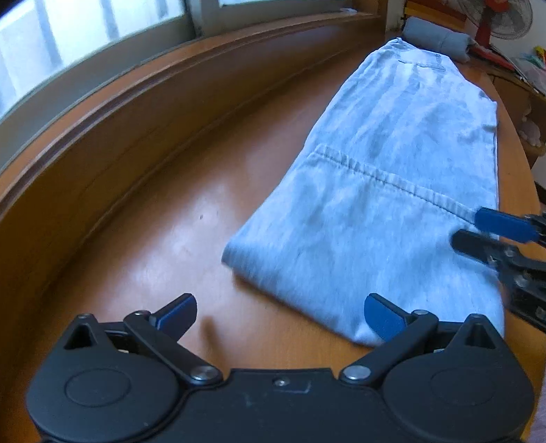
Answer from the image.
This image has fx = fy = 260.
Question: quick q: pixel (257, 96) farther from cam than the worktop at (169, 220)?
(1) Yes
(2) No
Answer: (1)

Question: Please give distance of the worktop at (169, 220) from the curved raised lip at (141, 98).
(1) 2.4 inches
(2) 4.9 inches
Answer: (2)

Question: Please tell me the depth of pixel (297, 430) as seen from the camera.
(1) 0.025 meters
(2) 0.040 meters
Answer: (2)

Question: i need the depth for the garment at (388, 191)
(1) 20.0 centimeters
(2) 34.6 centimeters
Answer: (1)

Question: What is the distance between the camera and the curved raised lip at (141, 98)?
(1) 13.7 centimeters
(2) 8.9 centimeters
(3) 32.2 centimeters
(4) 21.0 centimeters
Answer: (4)

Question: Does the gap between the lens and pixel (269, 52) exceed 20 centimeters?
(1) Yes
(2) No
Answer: (1)

